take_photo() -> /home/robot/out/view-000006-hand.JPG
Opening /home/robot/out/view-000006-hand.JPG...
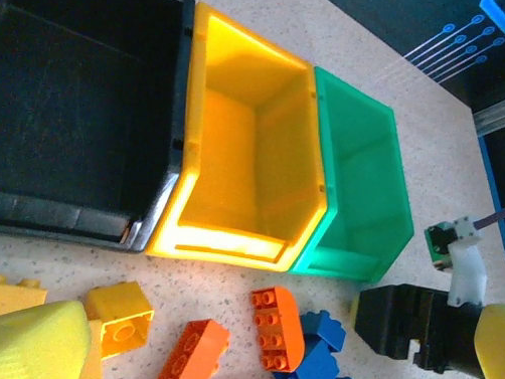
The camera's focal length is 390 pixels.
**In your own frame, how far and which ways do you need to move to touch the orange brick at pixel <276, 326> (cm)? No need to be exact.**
left 0cm, down 17cm, forward 15cm

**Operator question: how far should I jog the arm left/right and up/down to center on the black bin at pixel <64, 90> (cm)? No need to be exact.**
left 16cm, up 0cm

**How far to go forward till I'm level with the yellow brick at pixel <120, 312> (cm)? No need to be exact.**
approximately 10cm

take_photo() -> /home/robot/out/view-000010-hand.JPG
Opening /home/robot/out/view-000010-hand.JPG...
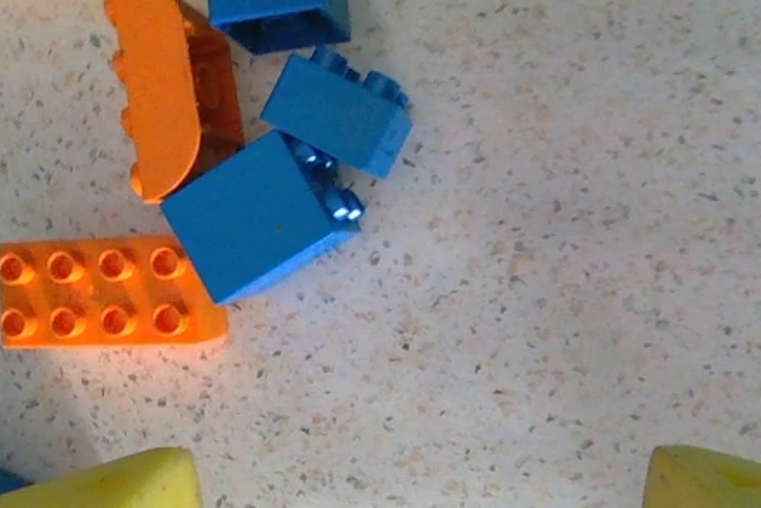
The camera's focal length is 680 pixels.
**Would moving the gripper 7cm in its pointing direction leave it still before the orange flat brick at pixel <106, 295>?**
yes

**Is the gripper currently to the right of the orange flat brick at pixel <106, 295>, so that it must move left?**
yes

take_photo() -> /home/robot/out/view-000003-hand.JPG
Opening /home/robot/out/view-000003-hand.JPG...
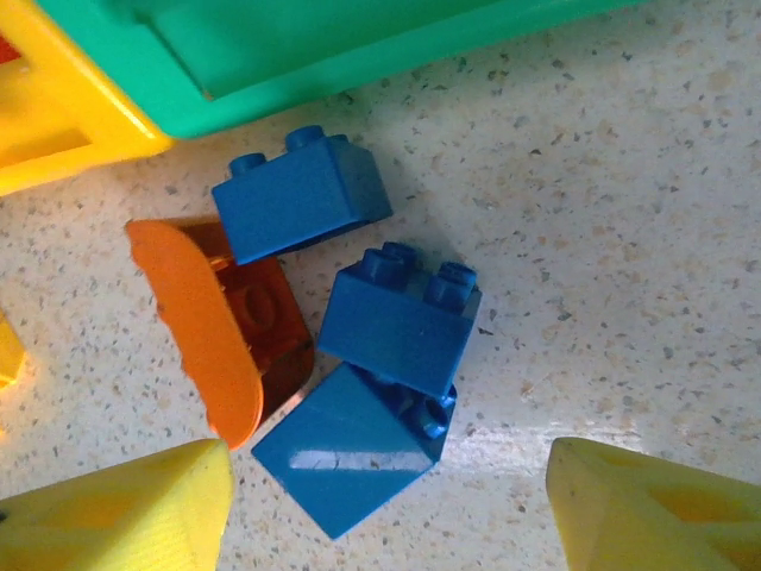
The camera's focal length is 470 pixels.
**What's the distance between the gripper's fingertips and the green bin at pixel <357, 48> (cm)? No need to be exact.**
approximately 8cm

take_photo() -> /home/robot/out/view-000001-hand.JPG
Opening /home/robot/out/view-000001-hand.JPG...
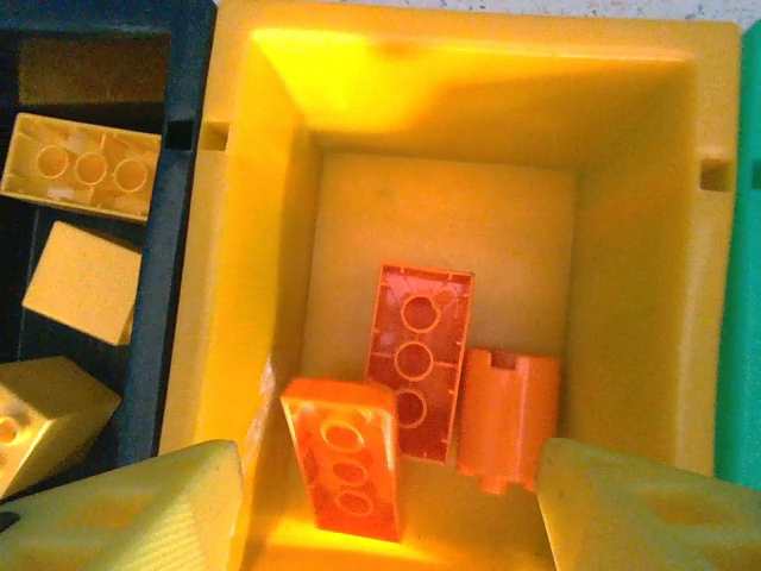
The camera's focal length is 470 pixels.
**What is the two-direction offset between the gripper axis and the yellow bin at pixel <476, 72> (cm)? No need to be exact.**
right 2cm, up 7cm

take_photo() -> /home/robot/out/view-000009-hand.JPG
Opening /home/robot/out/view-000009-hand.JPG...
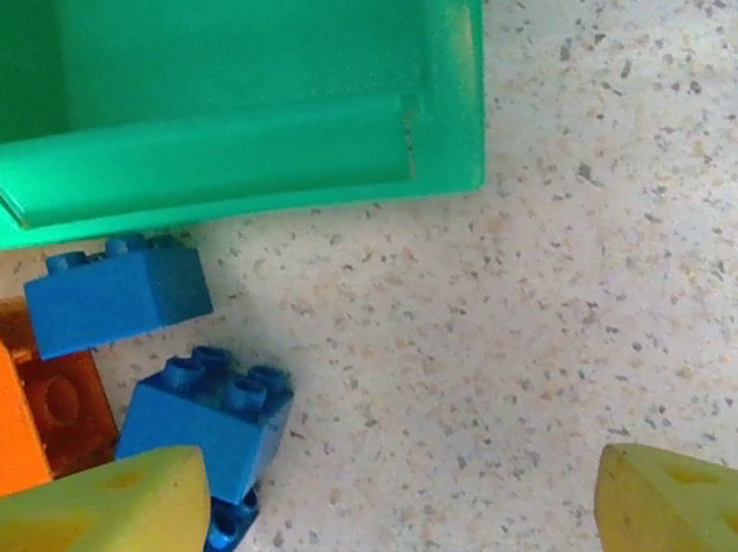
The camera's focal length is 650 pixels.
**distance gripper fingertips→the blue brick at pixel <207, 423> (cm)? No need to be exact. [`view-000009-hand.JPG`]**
approximately 7cm

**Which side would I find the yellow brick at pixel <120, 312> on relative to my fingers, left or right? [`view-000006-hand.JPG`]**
left

